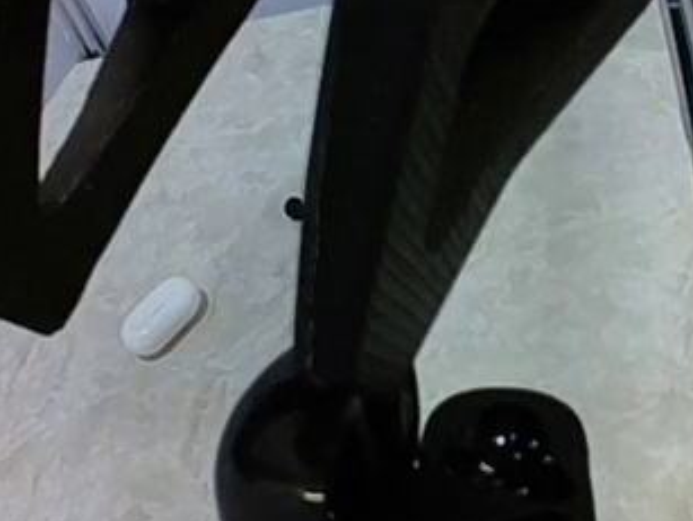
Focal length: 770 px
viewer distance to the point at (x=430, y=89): 0.061 meters
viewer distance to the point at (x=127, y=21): 0.115 meters
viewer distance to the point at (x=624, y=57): 0.585 meters
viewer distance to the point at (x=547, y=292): 0.462 meters
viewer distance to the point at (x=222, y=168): 0.663 meters
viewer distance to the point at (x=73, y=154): 0.099 meters
